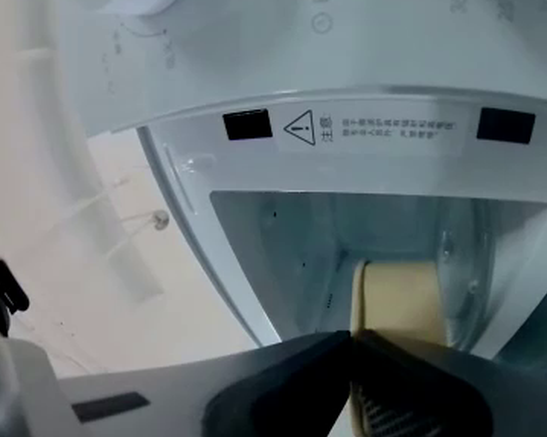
Between pixel (477, 101) and pixel (349, 291), which is further from where the shot was taken?
1: pixel (477, 101)
2: pixel (349, 291)
2
Pixel (508, 288) and pixel (160, 265): which of them is farther from the lens?
1: pixel (508, 288)
2: pixel (160, 265)
2
camera to pixel (345, 146) distance pls
1: 83 mm
2: 58 mm
1
Verify: pixel (323, 197) has smaller depth from the camera than pixel (508, 171).
1: Yes
2: No
2
I need the actual distance from pixel (477, 101) to pixel (345, 146), not the on-screen one.
1: 51 mm
2: 25 mm
3: 103 mm
4: 207 mm
1
